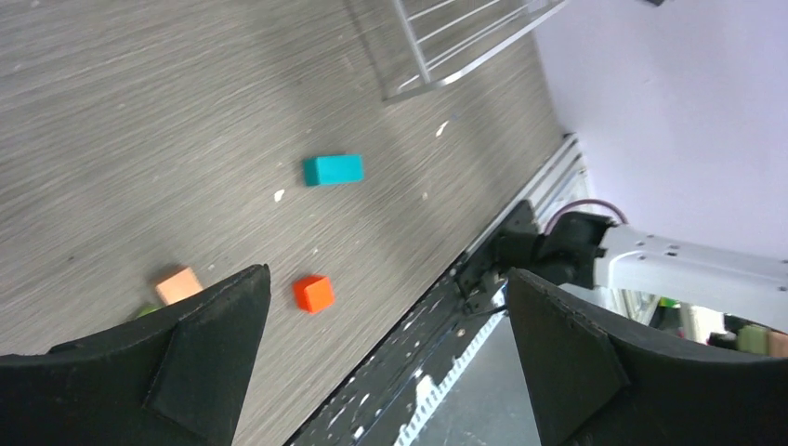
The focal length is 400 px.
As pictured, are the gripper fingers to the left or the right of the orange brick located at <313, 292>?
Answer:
right
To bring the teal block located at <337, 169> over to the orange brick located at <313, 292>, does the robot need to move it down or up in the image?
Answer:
down
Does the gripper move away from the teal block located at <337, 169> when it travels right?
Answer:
yes
